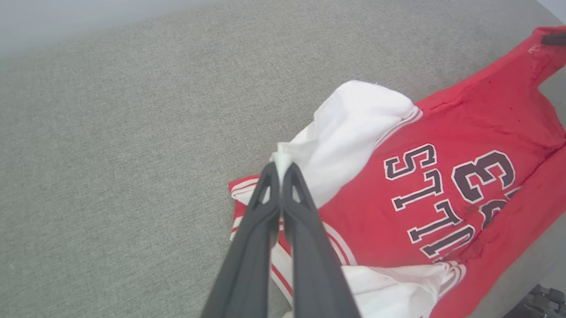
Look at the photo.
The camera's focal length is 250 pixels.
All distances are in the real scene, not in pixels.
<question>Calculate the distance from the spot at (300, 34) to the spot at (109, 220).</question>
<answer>It comes to 12.1 inches.</answer>
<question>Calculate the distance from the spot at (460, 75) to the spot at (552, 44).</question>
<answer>It comes to 4.0 inches.</answer>
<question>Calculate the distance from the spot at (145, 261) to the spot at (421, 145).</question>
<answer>It comes to 11.6 inches.</answer>
